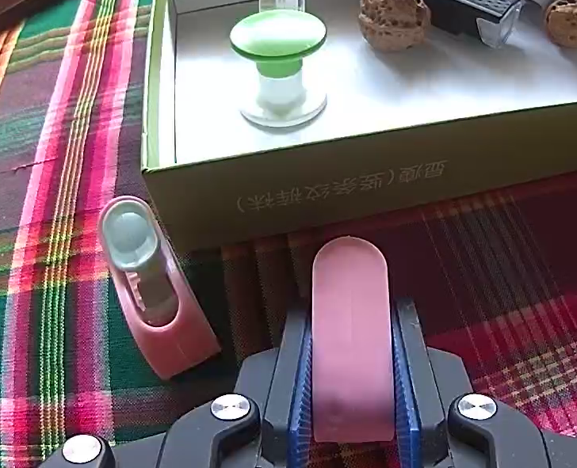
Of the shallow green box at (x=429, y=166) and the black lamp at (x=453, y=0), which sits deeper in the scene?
the black lamp
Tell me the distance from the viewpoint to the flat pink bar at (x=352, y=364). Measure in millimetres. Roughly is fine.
102 millimeters
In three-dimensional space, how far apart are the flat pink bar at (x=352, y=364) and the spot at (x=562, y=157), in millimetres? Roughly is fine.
100 millimeters
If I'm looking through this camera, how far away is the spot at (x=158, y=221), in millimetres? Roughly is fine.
137 millimeters
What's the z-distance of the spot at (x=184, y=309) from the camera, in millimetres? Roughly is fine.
116 millimeters
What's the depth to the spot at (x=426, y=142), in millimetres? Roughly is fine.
123 millimeters
